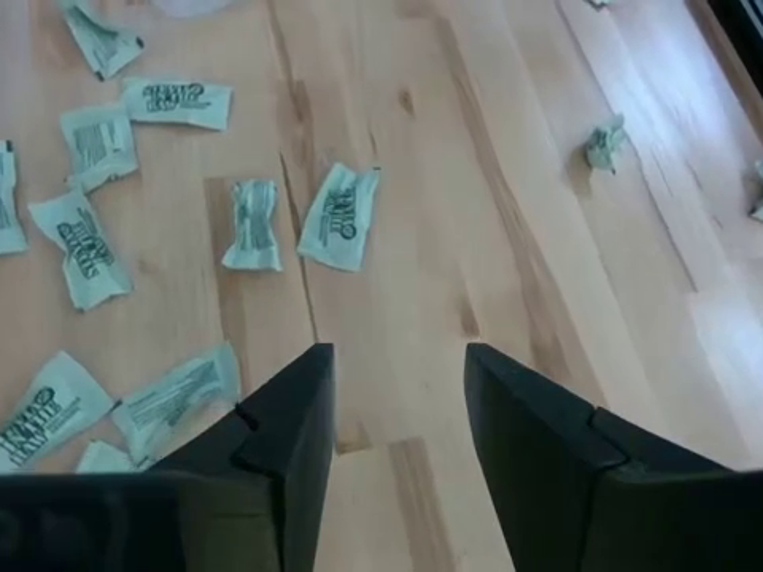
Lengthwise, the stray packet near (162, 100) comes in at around 0.059 m.
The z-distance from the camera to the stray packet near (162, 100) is 0.288 m.
